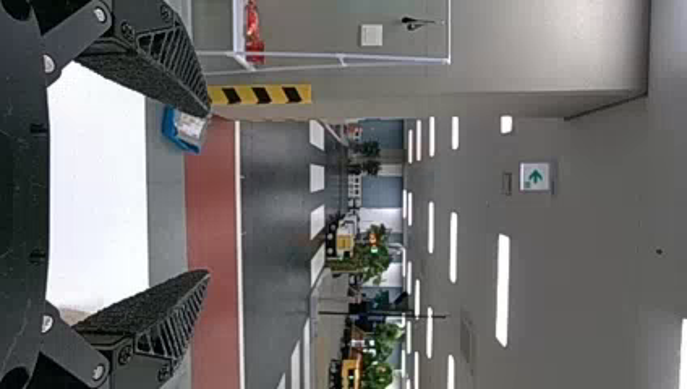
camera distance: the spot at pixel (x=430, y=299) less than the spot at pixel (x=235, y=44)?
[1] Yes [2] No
2

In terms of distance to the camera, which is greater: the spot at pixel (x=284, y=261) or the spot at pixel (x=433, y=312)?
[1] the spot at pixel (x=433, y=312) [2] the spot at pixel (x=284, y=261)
1

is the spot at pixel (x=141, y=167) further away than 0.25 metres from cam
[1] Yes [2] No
1

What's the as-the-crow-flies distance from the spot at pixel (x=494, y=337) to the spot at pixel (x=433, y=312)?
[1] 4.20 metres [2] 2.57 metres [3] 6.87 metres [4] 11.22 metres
1

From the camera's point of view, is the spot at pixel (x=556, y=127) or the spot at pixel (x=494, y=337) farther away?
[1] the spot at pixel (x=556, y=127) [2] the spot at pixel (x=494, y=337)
2

